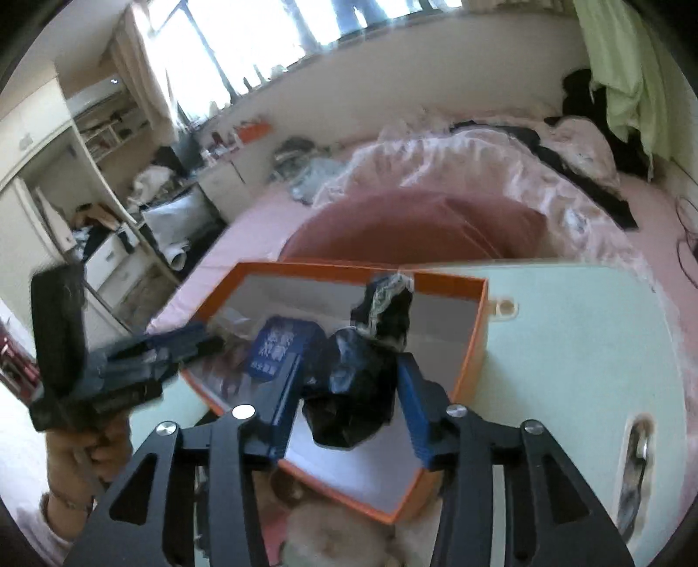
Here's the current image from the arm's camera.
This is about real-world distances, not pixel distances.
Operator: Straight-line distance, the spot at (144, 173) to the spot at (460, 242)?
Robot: Approx. 228.6 centimeters
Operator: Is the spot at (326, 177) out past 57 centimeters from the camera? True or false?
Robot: True
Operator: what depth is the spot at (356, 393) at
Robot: Approx. 10.2 centimeters
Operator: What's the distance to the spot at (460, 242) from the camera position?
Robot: Approx. 23.4 centimeters
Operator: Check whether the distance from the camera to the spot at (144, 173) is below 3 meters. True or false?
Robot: True
